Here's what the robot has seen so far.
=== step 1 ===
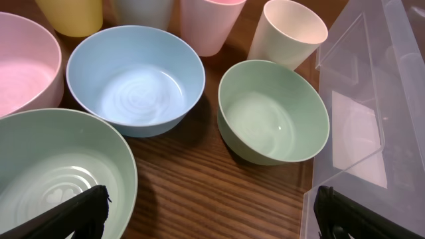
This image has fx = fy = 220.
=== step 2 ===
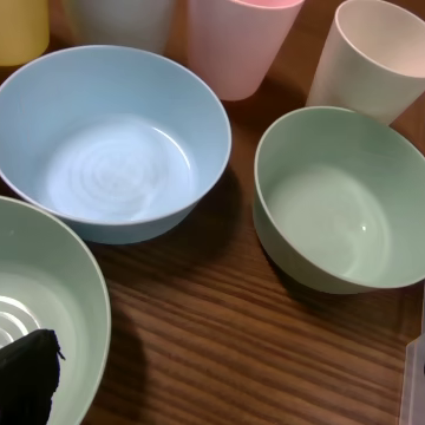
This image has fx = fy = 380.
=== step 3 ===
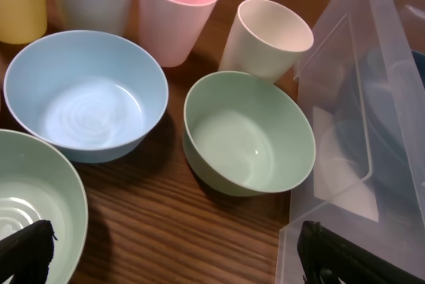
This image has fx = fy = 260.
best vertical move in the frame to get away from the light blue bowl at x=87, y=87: down
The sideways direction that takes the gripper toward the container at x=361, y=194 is right.
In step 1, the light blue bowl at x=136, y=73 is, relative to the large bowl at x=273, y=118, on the left.
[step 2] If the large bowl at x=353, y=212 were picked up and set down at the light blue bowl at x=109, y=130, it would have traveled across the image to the left.
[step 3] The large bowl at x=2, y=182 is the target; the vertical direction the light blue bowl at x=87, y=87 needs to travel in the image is down.
